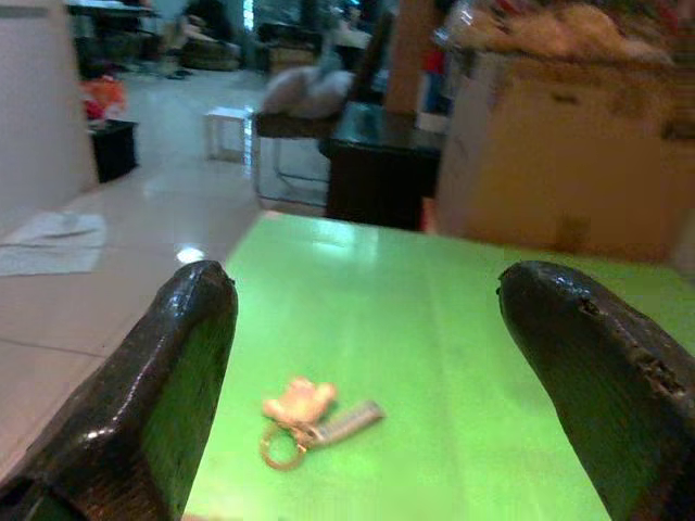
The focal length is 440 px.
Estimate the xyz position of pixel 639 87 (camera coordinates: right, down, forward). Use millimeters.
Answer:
(363, -218, 558)

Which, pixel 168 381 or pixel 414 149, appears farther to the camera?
pixel 414 149

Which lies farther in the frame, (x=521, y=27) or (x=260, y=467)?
(x=521, y=27)

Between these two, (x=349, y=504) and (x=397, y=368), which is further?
(x=397, y=368)

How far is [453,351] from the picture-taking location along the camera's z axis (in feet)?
1.336

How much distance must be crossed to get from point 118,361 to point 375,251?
51.4 cm

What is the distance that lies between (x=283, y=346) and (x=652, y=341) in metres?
0.339

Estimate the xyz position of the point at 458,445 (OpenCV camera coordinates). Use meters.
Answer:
(0.075, 0.132, 0.311)

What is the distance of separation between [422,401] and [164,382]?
1.012ft

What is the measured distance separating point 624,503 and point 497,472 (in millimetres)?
257

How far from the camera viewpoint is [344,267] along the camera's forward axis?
523 mm

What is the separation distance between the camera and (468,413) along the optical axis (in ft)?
1.120

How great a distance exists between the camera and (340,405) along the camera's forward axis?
328 mm

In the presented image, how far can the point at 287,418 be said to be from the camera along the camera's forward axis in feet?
0.958

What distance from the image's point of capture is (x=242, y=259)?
510 mm

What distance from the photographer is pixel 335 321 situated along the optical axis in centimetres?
42.5

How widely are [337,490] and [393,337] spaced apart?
6.75 inches

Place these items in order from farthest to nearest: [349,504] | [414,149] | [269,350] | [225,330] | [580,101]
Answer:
1. [414,149]
2. [580,101]
3. [269,350]
4. [349,504]
5. [225,330]

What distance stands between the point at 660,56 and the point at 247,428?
679mm

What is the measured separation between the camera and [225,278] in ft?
0.307

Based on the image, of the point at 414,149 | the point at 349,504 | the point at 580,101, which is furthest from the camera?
the point at 414,149

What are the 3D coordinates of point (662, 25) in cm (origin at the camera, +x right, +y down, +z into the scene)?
(44.8, -33.7, 63.8)

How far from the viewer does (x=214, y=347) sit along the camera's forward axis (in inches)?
3.35
